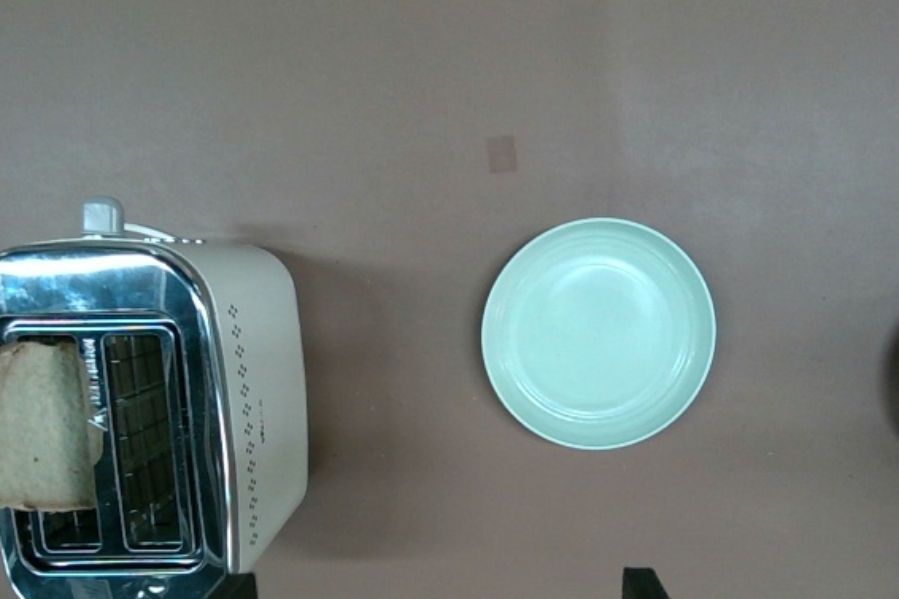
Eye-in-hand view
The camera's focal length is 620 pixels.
Which appears later when sweeping across the photo from right to left, the tan bread slice at [35, 440] or the toaster at [183, 328]?
=> The tan bread slice
Would it be wrong to say the tan bread slice at [35, 440] is in the left half of the picture?
=> No
